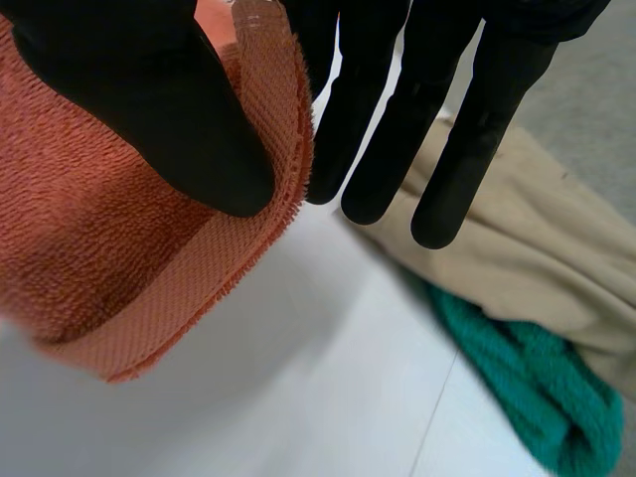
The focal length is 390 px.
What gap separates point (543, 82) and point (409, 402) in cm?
50.2

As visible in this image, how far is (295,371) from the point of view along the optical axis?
0.635 feet

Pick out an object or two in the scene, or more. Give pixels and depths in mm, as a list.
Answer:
- green cloth (527, 389): 248 mm

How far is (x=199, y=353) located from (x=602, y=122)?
23.12 inches

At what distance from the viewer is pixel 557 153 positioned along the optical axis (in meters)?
0.55

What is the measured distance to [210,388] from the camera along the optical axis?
6.66 inches

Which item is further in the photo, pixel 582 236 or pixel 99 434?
pixel 582 236

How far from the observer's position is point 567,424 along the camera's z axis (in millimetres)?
246

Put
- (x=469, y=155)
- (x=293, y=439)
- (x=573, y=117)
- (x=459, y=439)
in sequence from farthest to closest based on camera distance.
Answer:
(x=573, y=117) > (x=459, y=439) > (x=293, y=439) > (x=469, y=155)

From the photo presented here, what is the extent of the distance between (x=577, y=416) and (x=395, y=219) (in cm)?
16.3

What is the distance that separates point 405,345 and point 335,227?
8.6cm

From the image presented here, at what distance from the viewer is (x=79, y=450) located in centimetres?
14.0

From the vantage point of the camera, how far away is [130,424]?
0.498ft

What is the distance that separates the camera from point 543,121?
0.55 metres

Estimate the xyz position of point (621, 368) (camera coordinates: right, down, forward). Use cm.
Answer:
(18.1, 7.9, 22.9)

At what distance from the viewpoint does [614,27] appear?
0.47 m

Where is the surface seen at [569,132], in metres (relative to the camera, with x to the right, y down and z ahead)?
(0.354, -0.142, 0.537)

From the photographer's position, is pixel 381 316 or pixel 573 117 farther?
pixel 573 117
